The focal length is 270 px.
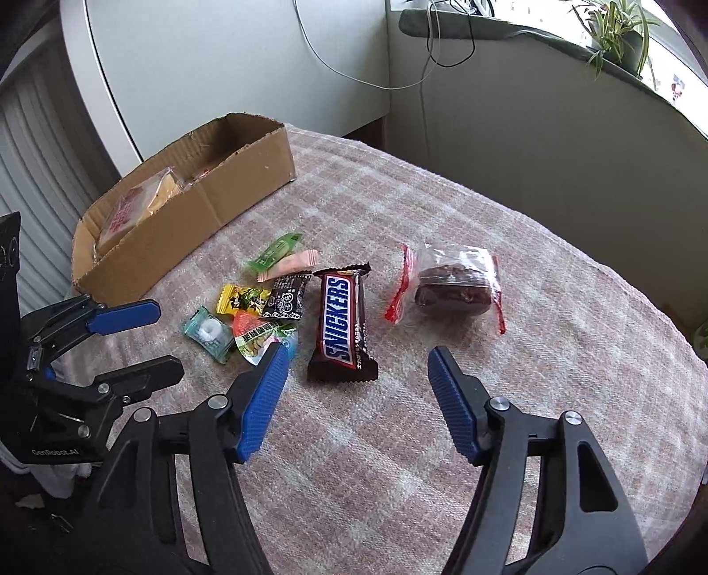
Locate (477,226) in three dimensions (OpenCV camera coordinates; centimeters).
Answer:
(10.6, -4.6, 21.8)

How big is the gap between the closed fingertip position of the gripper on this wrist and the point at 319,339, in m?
0.034

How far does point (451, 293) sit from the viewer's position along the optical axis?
0.503ft

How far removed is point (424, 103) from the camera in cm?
57.1

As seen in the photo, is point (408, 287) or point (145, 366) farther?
point (408, 287)

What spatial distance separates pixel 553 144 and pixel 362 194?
0.486m

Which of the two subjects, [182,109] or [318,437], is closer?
[318,437]

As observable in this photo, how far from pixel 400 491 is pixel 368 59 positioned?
748 millimetres

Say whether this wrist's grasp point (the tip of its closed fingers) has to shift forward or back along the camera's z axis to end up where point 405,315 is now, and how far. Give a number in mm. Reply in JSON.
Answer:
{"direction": "forward", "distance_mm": 48}

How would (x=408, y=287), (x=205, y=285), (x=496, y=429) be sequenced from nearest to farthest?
(x=496, y=429), (x=408, y=287), (x=205, y=285)

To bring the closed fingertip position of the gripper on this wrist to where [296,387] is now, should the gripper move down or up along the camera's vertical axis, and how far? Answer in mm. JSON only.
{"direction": "down", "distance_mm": 29}

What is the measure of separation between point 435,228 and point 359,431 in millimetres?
166

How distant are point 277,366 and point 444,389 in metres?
0.065

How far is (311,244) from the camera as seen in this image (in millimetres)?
220

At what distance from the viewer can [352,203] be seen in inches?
9.63

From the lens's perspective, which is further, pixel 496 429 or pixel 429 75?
pixel 429 75

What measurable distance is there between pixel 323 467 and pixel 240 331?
0.309ft

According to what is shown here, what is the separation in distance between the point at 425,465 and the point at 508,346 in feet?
0.303

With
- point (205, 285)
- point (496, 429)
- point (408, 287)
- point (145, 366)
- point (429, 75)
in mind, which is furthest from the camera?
point (429, 75)

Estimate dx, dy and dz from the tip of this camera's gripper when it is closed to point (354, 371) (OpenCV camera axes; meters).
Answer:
(-0.002, 0.015, 0.018)

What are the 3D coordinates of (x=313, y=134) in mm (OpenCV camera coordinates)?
(-59, -203, 340)

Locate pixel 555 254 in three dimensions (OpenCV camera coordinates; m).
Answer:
(0.176, -0.023, 0.192)

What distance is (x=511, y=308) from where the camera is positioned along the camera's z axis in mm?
171

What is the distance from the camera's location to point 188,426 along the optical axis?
5.8 cm

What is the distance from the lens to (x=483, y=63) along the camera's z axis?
0.394m

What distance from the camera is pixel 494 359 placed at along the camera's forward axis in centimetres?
15.3

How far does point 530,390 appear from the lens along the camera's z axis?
136mm
